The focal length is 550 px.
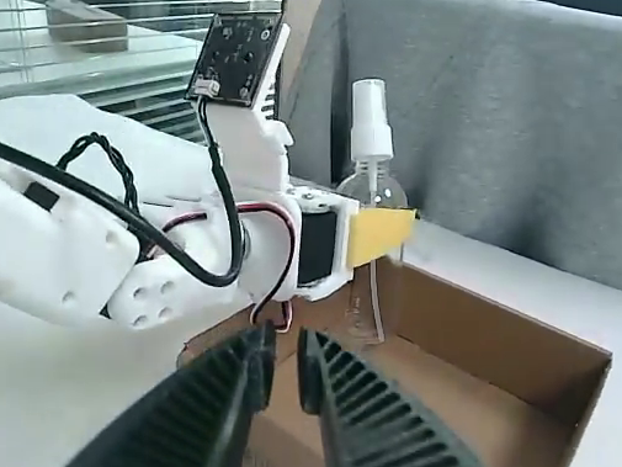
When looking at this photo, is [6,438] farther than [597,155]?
No

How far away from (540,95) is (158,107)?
0.85 meters

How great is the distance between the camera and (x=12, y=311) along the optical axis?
340 mm

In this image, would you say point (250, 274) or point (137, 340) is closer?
point (250, 274)

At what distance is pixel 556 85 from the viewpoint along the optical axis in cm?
42.1

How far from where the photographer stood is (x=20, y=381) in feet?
0.95

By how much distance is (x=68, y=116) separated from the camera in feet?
2.26

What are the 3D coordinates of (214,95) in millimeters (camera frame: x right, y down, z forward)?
(-36, -52, 213)

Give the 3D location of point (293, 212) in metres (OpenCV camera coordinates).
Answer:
(-0.007, -0.009, 0.227)

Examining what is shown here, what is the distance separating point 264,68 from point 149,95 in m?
0.96

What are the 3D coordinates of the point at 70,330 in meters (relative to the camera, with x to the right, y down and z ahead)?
(-0.142, 0.058, 0.329)

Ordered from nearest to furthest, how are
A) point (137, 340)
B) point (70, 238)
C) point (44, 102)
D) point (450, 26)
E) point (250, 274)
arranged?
point (70, 238)
point (250, 274)
point (137, 340)
point (450, 26)
point (44, 102)

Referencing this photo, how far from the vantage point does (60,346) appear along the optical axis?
12.45 inches

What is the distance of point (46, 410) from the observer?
10.86 inches

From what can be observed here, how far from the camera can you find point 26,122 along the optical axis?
0.66 m

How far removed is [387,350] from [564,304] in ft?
0.54

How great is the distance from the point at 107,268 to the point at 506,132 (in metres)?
0.37

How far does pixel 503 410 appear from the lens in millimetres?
306

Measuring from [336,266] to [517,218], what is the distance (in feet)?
0.94

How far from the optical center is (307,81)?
0.57 m

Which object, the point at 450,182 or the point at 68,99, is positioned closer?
the point at 450,182

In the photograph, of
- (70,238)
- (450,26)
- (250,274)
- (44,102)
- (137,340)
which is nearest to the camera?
(70,238)
